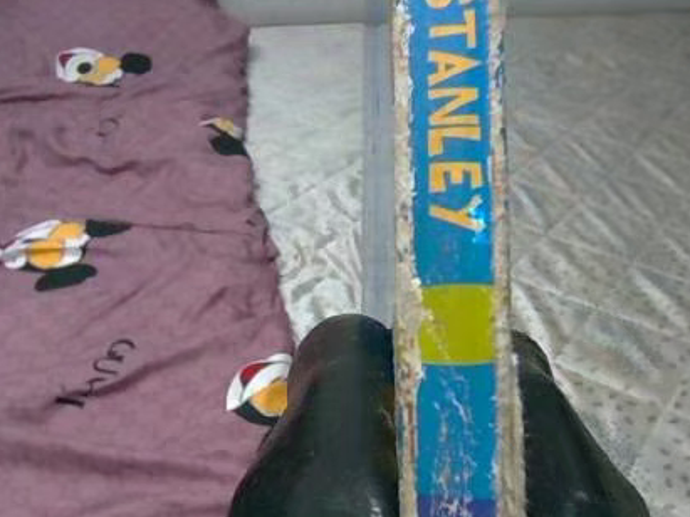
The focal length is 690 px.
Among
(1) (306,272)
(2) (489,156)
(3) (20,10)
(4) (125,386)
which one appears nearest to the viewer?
(2) (489,156)

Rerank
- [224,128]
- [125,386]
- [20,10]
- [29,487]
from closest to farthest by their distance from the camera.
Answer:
1. [29,487]
2. [125,386]
3. [224,128]
4. [20,10]

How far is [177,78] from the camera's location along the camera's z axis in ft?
3.496

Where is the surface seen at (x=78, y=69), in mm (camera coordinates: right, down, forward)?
(-405, -285, 1078)

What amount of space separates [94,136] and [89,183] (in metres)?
0.099

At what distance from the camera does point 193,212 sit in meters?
0.777

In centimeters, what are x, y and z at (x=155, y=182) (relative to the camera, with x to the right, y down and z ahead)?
(-22.4, -8.9, 82.5)

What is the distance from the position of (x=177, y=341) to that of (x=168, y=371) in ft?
0.123

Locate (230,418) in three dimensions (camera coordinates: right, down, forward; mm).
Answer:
(-89, 126, 526)

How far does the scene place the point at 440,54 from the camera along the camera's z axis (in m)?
0.066

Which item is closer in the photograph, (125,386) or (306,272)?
(125,386)

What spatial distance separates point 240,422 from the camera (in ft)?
1.713

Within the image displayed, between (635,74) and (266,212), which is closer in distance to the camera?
(266,212)

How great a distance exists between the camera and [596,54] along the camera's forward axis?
4.121 feet

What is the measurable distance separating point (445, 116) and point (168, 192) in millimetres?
777

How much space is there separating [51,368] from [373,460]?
1.896ft

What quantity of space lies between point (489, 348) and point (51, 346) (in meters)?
0.612

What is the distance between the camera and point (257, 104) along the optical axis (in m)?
1.059

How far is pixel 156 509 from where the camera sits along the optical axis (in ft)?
1.498

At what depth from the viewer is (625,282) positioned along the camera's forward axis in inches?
27.07

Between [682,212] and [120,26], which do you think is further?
[120,26]

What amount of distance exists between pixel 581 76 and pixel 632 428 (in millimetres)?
790

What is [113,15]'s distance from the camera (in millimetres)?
1165
